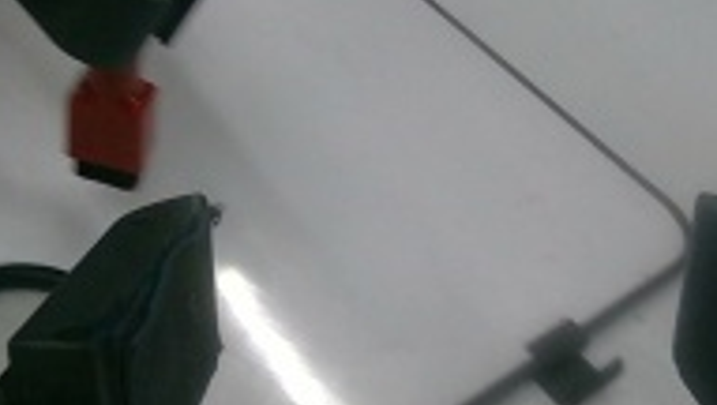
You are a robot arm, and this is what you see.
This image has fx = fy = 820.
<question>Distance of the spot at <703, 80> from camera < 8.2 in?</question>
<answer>no</answer>
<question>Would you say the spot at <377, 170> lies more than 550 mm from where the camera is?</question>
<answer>no</answer>
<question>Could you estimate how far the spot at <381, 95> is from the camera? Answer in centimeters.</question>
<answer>25.0 cm</answer>
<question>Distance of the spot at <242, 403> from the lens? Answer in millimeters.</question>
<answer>168 mm</answer>
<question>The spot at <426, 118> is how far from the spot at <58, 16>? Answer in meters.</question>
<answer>0.129 m</answer>
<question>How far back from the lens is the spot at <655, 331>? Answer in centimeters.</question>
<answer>21.1 cm</answer>
